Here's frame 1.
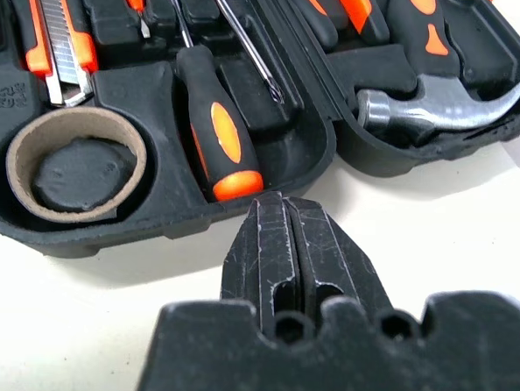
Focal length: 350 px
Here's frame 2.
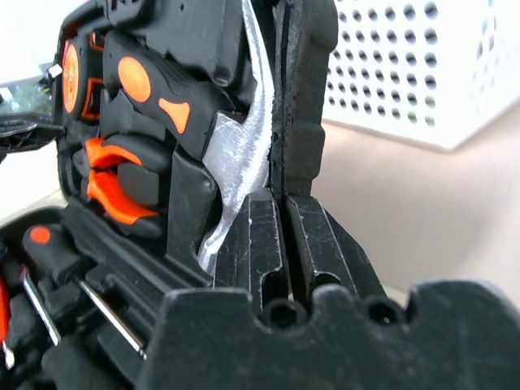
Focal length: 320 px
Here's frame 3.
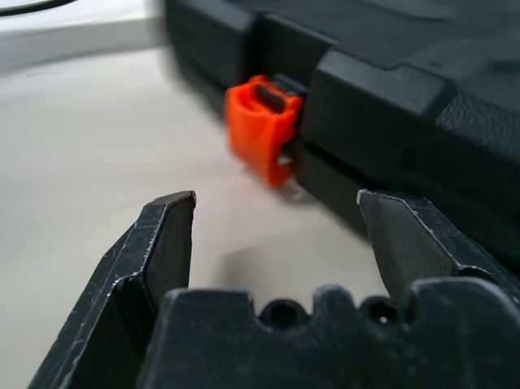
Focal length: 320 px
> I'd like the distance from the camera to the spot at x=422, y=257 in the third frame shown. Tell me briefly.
About 7.0cm.
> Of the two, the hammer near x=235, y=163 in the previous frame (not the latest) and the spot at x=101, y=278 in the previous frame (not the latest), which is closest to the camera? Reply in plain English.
The hammer near x=235, y=163 in the previous frame (not the latest), it seems.
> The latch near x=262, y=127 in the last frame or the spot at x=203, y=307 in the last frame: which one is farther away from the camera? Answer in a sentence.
The latch near x=262, y=127 in the last frame is more distant.
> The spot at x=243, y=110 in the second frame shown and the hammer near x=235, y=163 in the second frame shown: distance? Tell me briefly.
Estimated: 1.9cm.
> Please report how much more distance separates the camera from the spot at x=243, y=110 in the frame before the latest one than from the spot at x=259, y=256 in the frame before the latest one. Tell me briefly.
Around 4.8cm deeper.
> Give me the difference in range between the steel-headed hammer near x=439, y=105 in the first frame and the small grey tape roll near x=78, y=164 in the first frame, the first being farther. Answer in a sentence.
It's 3.7cm deeper.
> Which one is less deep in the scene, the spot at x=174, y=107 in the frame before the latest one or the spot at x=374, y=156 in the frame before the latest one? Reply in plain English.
The spot at x=174, y=107 in the frame before the latest one.
